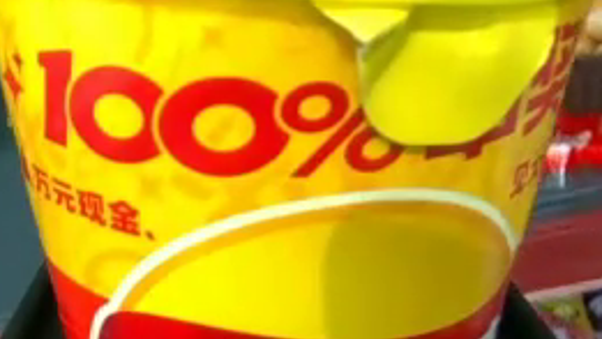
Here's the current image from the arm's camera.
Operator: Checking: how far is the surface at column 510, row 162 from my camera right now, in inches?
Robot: 2.5
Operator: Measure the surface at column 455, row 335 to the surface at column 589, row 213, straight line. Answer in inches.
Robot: 10.8
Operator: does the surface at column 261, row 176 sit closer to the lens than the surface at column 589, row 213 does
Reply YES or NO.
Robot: YES
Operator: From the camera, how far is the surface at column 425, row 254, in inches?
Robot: 2.5
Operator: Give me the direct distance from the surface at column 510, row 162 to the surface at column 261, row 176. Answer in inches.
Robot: 0.8
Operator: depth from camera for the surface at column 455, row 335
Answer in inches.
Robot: 2.7
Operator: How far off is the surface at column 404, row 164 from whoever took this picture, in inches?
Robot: 2.3
